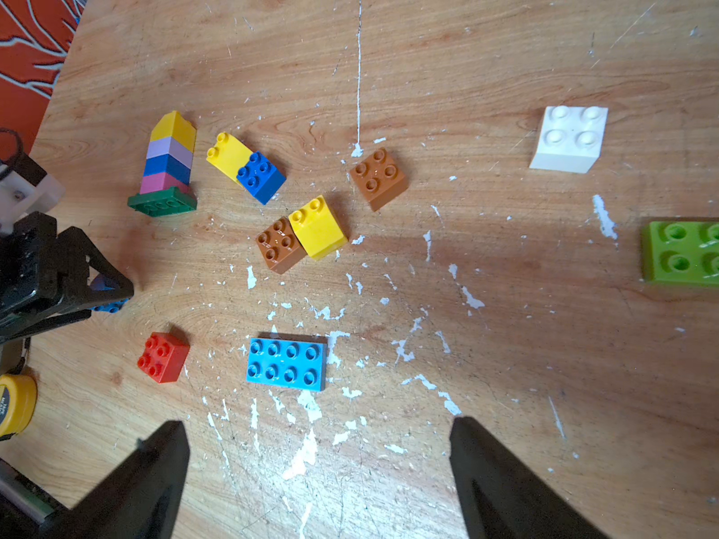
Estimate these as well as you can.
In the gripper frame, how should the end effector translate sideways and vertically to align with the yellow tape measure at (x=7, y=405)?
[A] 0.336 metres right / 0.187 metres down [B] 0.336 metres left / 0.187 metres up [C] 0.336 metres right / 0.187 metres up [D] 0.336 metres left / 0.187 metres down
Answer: D
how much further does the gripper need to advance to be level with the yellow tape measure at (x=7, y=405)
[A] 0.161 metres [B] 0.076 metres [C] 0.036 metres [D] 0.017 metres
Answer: A
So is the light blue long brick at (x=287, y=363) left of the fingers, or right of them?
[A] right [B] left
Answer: B
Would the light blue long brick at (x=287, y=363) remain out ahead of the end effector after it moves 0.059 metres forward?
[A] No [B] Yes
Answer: B
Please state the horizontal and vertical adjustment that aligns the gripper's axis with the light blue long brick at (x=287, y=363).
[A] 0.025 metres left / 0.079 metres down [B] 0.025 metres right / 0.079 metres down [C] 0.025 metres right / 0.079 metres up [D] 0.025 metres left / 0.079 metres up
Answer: A
